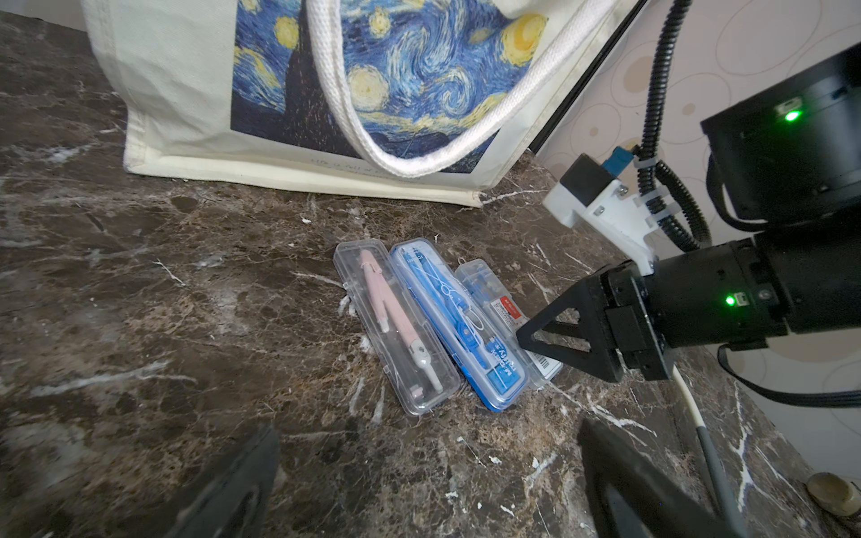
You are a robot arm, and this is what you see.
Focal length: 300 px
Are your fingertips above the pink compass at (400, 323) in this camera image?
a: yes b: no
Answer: b
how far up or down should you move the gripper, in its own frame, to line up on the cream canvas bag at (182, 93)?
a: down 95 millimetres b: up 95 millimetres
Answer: b
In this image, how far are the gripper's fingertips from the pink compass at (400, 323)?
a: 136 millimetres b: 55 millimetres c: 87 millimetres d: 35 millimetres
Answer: a
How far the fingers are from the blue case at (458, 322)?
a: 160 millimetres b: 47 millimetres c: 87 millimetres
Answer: a
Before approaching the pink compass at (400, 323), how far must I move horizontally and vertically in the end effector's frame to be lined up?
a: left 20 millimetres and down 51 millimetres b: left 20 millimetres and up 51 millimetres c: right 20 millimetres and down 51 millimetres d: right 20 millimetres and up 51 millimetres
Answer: a
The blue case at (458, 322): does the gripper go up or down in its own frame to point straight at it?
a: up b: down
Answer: b
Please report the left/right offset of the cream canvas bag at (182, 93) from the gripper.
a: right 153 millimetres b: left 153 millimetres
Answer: b
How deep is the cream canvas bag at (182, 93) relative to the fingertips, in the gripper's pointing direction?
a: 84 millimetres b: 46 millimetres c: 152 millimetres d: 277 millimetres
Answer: c
